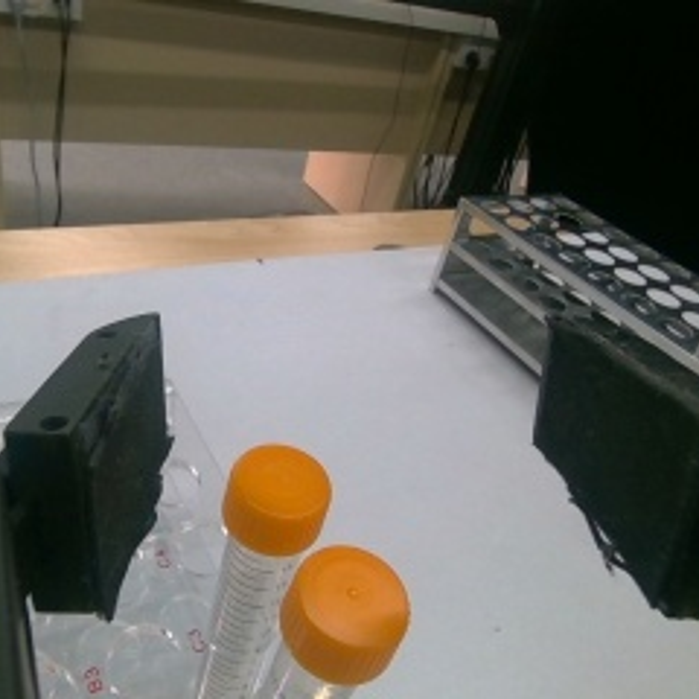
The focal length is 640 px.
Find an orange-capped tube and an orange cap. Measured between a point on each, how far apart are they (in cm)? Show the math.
Orange-capped tube: at (278, 493), depth ≈ 12.3 cm
Orange cap: at (345, 598), depth ≈ 10.7 cm
Difference in the image plane ≈ 1.8 cm
Depth difference = 12.3 − 10.7 = 1.6 cm
Distance = √(difference in the image plane² + depth difference²) = √(1.8² + 1.6²) = 2.4 cm
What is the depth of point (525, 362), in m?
0.40
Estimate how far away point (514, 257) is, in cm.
41.5
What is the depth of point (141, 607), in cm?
15.3
